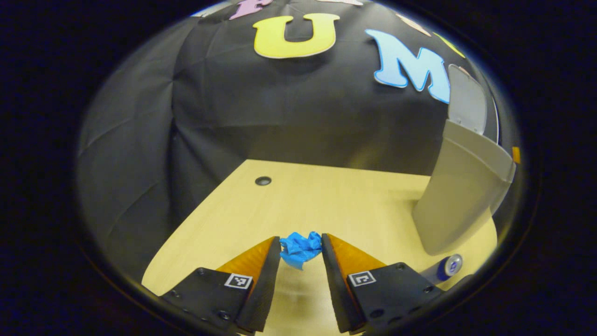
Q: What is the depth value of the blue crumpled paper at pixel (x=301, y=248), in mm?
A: 118 mm, roughly.
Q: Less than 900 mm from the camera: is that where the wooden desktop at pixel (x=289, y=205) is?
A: Yep
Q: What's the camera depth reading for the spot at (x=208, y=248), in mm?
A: 251 mm.
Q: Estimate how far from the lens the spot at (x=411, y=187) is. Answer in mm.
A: Around 453 mm.
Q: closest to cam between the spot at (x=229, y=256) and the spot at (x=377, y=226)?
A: The spot at (x=229, y=256) is the nearer one.
